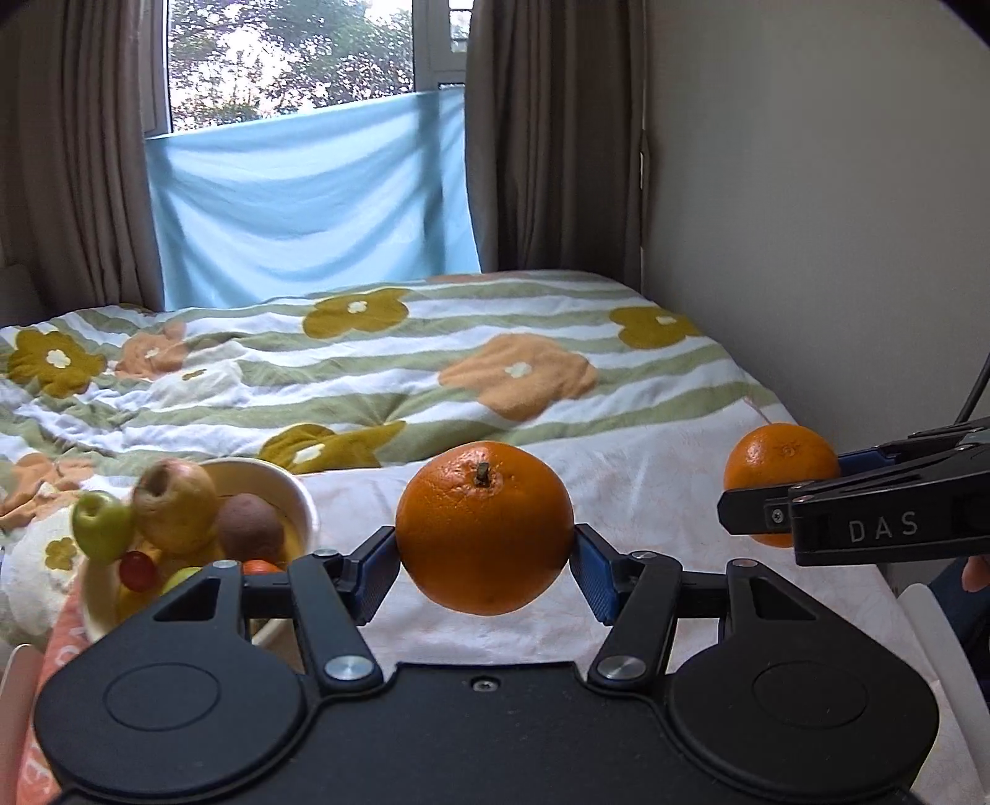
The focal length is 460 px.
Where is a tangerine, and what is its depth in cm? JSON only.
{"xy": [482, 518], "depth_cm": 12.7}
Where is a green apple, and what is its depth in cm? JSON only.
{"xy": [101, 521], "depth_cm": 23.3}
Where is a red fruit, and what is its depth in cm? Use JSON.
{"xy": [139, 574], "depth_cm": 25.4}
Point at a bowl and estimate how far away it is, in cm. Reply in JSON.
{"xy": [235, 476], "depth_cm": 33.5}
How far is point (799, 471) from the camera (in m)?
0.16
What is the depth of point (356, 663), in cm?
6.3
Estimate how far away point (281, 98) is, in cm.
109.9
